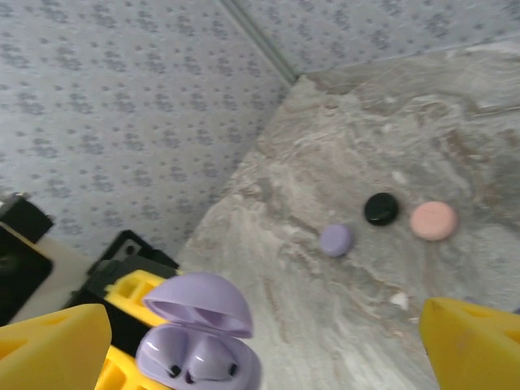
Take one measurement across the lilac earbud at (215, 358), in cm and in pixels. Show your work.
Real size ≈ 1.4 cm
Endpoints: (190, 360), (233, 357)
Size in the image = √((233 - 190)² + (360 - 357)²) = 43 px
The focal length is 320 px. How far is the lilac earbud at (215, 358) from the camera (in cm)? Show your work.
Distance = focal length · real size / size in the image = 320 · 1.4 / 43 = 10.4 cm
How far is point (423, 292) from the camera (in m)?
0.350
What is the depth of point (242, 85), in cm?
84.2
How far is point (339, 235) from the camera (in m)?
0.450
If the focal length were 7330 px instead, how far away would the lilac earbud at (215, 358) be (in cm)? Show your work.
Distance = focal length · real size / size in the image = 7330 · 1.4 / 43 = 238.7 cm
